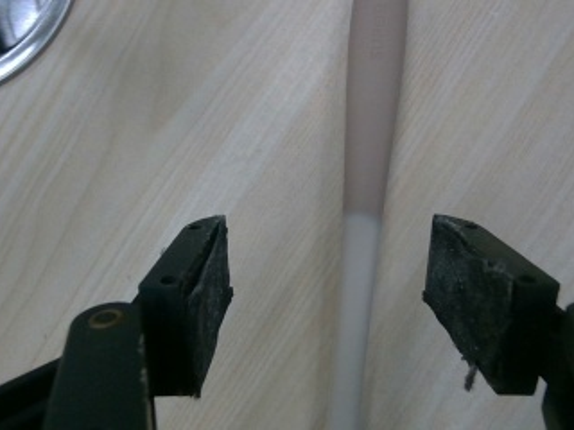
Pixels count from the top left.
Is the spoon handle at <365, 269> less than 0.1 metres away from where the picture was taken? Nope.
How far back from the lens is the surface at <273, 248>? 17.3 centimetres.
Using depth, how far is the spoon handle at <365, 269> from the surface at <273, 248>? 4.1 centimetres.
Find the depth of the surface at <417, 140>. 17.0 centimetres.
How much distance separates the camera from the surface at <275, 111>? 17.7 centimetres.
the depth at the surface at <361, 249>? 16.3 centimetres.
